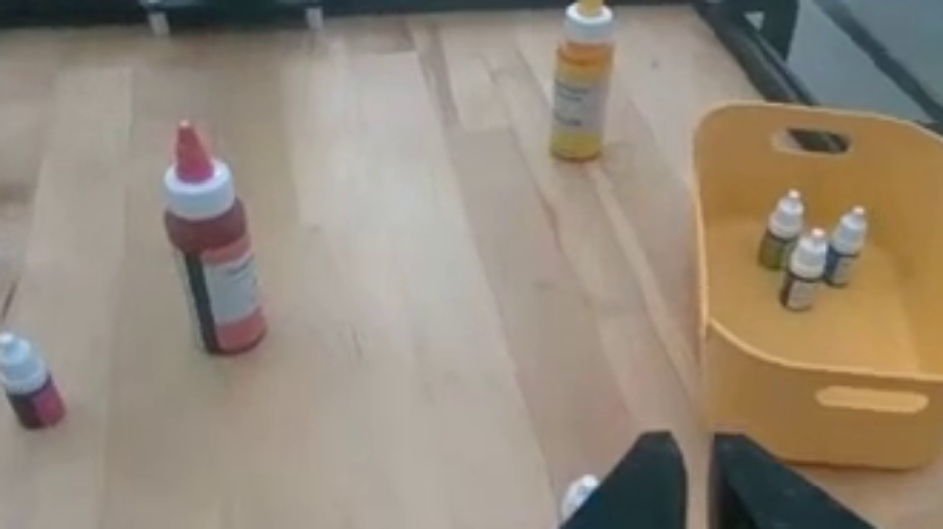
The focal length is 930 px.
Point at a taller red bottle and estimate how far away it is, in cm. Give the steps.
Pixel: (210, 235)
Endpoints: (188, 123), (230, 354)
Span in the image = √((230 − 188)² + (354 − 123)²) = 235 px
True span ≈ 11.2 cm
Depth = focal length × true span / span in the image = 930 × 11.2 / 235 = 44.3 cm
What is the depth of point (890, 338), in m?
0.510
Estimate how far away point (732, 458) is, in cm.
9.8
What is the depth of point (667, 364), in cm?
48.1
